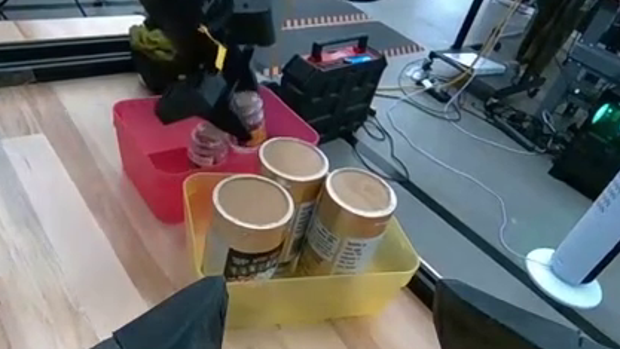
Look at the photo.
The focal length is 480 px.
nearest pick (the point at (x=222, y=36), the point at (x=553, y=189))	point at (x=222, y=36)
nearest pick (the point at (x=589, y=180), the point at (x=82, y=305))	point at (x=82, y=305)
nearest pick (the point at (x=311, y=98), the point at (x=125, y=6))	point at (x=311, y=98)
